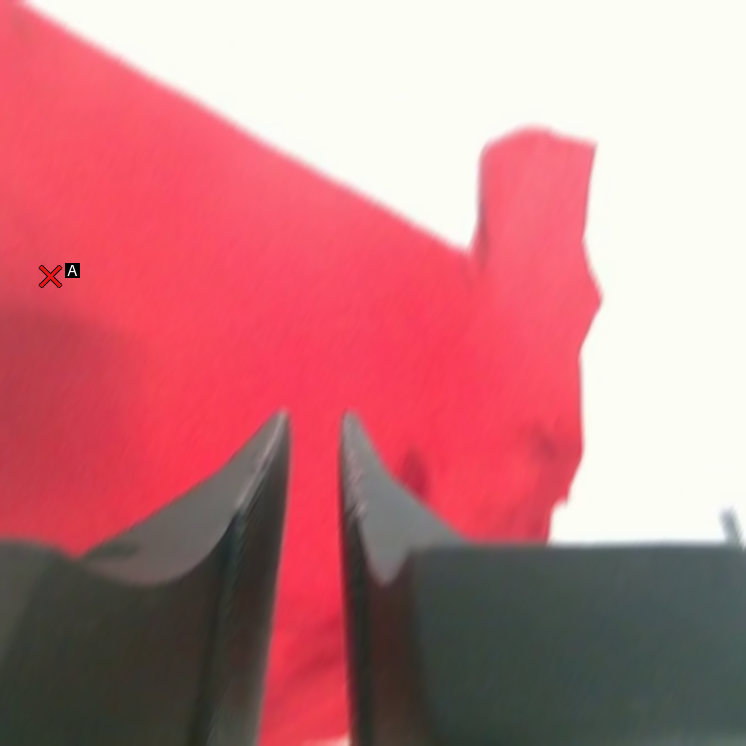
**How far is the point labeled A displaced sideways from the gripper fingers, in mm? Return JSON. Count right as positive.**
{"right_mm": -110}

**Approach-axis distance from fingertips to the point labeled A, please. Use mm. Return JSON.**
{"result_mm": 109}

